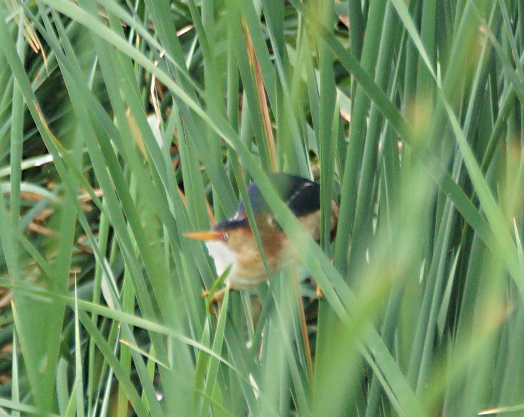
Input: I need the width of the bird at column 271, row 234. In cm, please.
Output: approx. 9.6 cm
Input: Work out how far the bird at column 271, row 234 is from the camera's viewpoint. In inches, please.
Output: approx. 49.6 in
